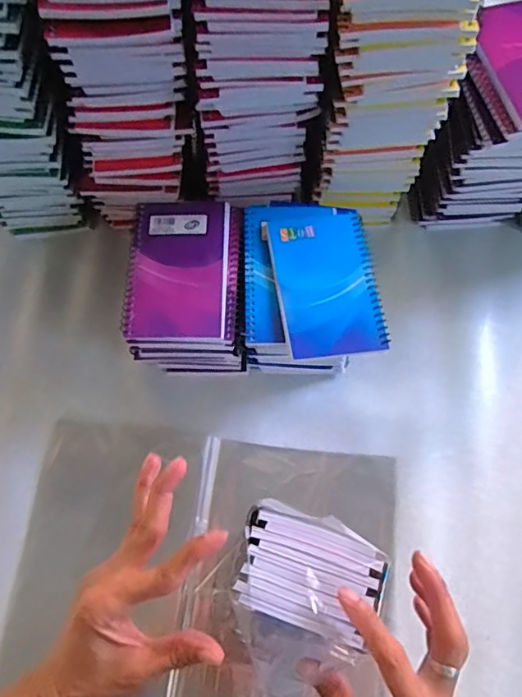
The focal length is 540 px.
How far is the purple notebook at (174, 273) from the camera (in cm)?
46.0
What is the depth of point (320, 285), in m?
0.450
